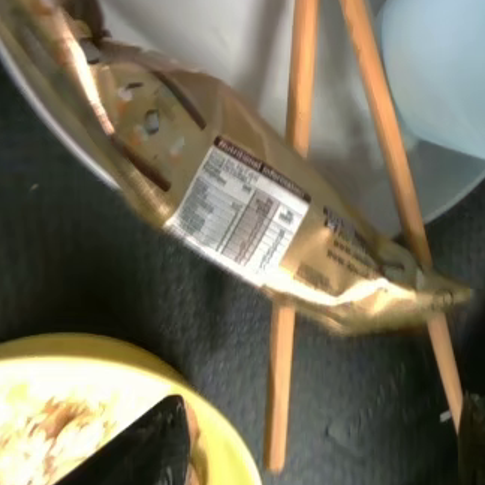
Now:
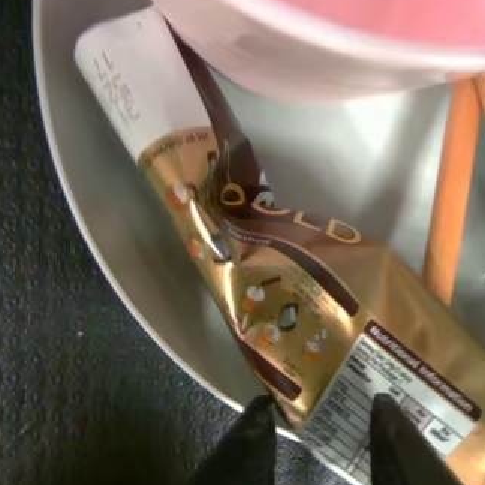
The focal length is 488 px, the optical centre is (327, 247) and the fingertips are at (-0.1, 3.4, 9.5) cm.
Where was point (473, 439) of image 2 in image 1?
[310, 216]
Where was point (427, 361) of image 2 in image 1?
[266, 162]
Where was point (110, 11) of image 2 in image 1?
out of view
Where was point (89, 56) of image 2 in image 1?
out of view
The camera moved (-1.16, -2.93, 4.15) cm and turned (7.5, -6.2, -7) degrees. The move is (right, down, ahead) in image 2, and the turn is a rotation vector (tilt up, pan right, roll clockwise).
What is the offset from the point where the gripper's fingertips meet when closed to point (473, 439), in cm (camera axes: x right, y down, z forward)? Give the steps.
In image 1: (310, 216)
Lens distortion: small
With the camera's turn undone = (310, 216) rotated by (-7.5, 6.2, 7) degrees = (363, 281)
Disparity in y = 281 - 439 = -158 px
Pixels from centre = 281 - 247 = 34 px
Depth = (focal length * move down - pixels from centre * move ahead) / disparity = (488 * (-2.93) - 34 * 4.15) / (-158) = (-1429.84 - 141.1) / (-158) = -1570.94 / (-158) = 9.9 cm
Right of the camera = (x - centre x) * depth / focal length = (473 - 327) * 9.9 / 488 = 3.0 cm
Down from the camera = (y - centre y) * depth / focal length = (439 - 247) * 9.9 / 488 = 3.9 cm
From the fingertips = (right, down, depth) - fingertips = (3.0, 3.9, 9.9) - (-0.1, 3.4, 9.5) = (3.1, 0.5, 0.4) cm
If I closed now, would that point be between the fingertips? maybe
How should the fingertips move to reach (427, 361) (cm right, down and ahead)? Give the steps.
In image 1: (266, 162)
Lens distortion: small
With the camera's turn undone = (266, 162) rotated by (-7.5, 6.2, 7) degrees = (326, 224)
Disparity in y = 224 - 361 = -137 px
Pixels from centre = 224 - 247 = -23 px
Depth = (focal length * move down - pixels from centre * move ahead) / disparity = (488 * (-2.93) - (-23) * 4.15) / (-137) = (-1429.84 - (-95.45)) / (-137) = -1334.39 / (-137) = 9.7 cm
Right of the camera = (x - centre x) * depth / focal length = (427 - 327) * 9.7 / 488 = 2.0 cm
Down from the camera = (y - centre y) * depth / focal length = (361 - 247) * 9.7 / 488 = 2.3 cm
From the fingertips = (right, down, depth) - fingertips = (2.0, 2.3, 9.7) - (-0.1, 3.4, 9.5) = (2.1, -1.1, 0.2) cm
If I closed now, would that point be between the fingertips? maybe
